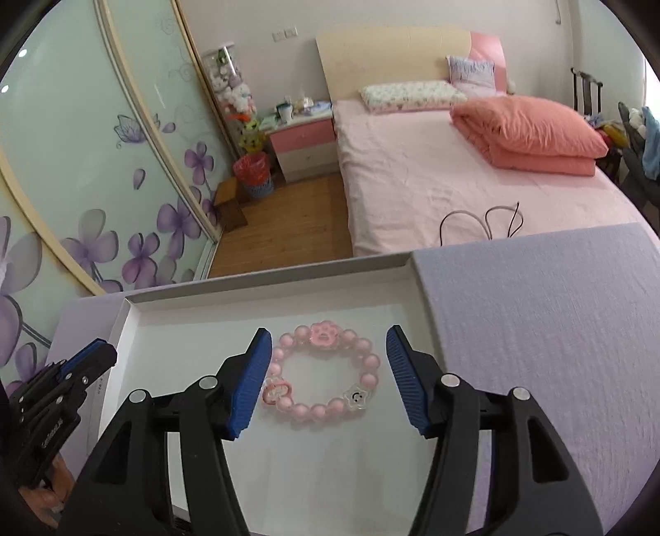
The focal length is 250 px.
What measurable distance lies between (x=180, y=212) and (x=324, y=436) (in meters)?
1.437

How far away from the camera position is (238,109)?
58.62 inches

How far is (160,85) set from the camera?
947 millimetres

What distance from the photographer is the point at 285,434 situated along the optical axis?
0.153 metres

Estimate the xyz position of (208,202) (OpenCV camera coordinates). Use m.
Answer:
(-0.795, -0.426, 1.502)

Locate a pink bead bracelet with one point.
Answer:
(324,373)

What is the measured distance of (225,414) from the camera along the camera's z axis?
0.208 ft

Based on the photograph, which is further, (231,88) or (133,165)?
(231,88)

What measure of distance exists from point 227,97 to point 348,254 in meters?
1.403

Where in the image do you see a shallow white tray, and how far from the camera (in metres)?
(123,325), 0.226 metres

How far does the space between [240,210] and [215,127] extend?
31.01 inches

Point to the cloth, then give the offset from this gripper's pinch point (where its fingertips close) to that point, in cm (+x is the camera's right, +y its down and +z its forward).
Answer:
(536, 330), offset (17.4, 1.6, 2.8)

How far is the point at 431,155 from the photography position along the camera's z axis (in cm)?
91.9

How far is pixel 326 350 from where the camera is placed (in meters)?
0.190

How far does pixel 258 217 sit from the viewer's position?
1.638m

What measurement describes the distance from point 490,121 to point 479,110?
0.122 meters

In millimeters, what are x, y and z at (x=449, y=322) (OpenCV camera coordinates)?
(96, 44, 185)

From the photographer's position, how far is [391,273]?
0.208 m

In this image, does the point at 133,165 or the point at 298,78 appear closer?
the point at 133,165

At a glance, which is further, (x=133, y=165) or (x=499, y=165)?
(x=133, y=165)
